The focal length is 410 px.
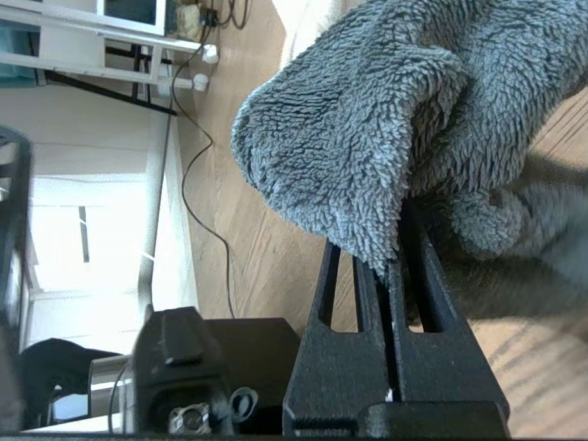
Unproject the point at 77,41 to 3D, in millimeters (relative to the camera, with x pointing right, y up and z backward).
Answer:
(-632, 526, -1271)

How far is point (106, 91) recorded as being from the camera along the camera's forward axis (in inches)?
86.78

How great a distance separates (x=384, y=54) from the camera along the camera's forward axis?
11.0 cm

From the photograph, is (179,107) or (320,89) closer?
(320,89)

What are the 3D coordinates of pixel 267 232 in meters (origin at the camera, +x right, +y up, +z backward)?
(-0.050, -0.024, -0.831)

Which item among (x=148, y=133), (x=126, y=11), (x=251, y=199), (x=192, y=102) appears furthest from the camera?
(x=148, y=133)

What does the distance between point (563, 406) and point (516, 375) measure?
0.04m

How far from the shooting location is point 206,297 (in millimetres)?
1400

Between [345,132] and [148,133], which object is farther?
[148,133]

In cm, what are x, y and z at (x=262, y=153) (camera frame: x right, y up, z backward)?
(-0.8, 1.8, -11.4)

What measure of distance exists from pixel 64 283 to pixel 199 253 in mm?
2241

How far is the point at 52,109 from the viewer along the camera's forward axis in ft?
7.86

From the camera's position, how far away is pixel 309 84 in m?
0.12

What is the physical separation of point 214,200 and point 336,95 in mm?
1230

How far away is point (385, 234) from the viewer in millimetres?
96

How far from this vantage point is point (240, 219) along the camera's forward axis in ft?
3.35

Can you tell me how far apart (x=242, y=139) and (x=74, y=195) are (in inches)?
119.09

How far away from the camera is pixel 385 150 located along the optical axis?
0.10m

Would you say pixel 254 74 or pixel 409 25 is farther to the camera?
pixel 254 74

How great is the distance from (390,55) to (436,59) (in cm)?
1.4

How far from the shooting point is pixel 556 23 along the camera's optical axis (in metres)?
0.11

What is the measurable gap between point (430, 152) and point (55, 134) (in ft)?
9.21

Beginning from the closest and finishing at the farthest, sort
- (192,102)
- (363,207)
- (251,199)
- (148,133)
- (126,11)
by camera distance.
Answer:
(363,207), (251,199), (126,11), (192,102), (148,133)
